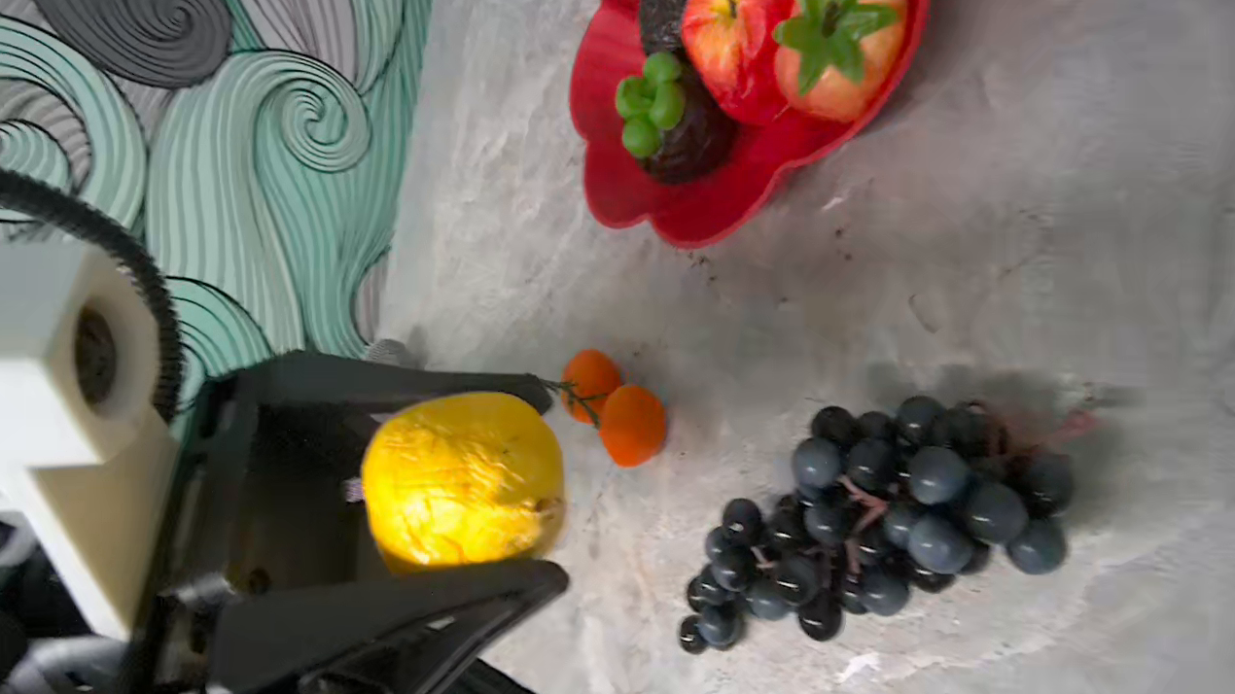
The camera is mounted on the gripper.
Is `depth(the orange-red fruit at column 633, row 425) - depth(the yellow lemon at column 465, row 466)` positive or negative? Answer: Positive.
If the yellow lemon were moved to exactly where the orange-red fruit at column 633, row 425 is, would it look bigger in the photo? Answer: No.
